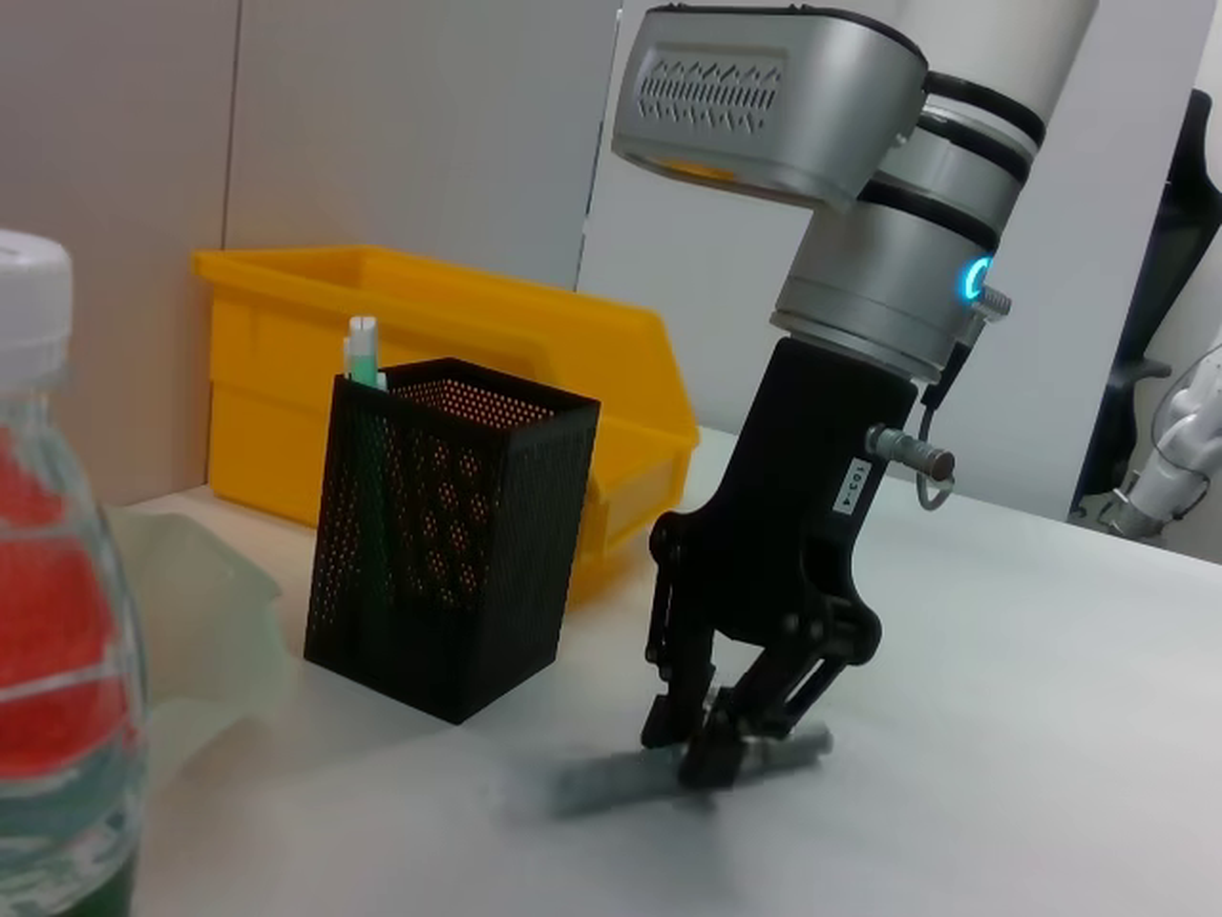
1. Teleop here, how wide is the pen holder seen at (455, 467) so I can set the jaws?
96 millimetres.
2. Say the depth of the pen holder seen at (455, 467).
388 millimetres.
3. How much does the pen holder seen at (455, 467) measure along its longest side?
135 millimetres.
